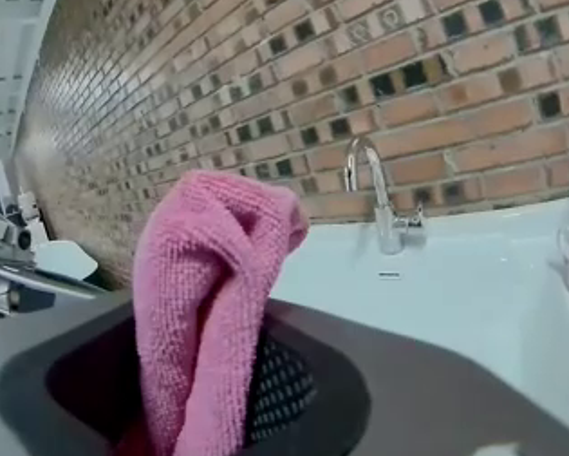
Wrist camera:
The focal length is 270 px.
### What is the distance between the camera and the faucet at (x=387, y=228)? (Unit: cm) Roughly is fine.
~59 centimeters

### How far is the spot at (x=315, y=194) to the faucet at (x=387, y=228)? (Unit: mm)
~213 millimeters

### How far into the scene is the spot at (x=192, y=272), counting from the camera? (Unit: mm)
~73 millimeters

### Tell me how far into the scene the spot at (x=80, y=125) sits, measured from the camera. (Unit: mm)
~1327 millimeters

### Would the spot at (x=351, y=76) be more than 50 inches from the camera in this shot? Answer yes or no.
No

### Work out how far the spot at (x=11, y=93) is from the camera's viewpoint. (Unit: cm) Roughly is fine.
~214 centimeters

